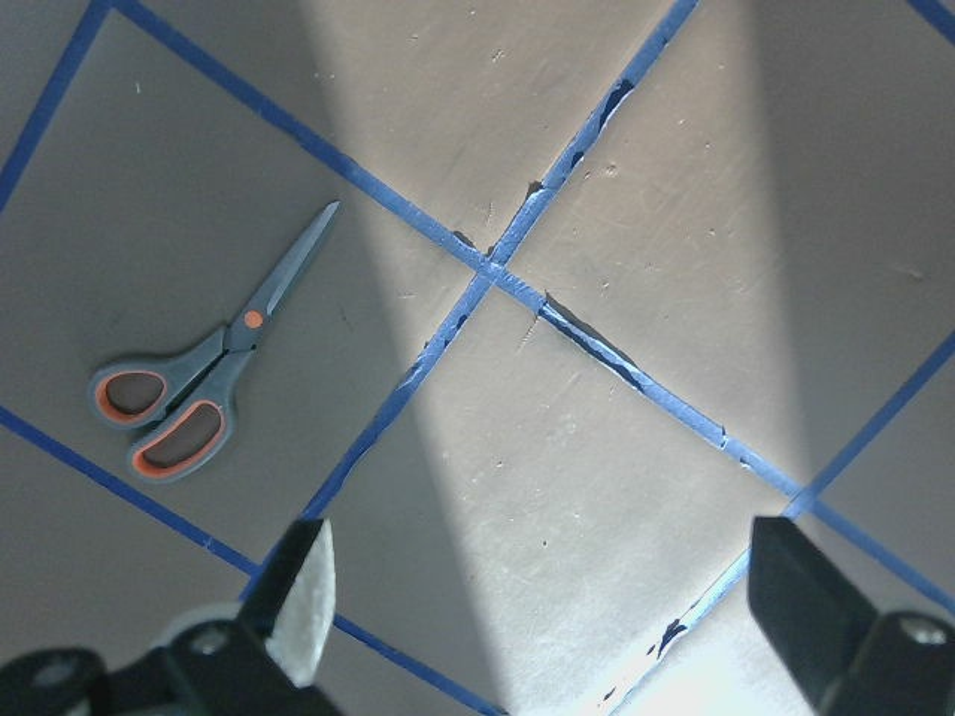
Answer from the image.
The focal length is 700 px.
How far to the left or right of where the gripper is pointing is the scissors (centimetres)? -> left by 19.0
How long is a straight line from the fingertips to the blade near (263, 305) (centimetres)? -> 27.1
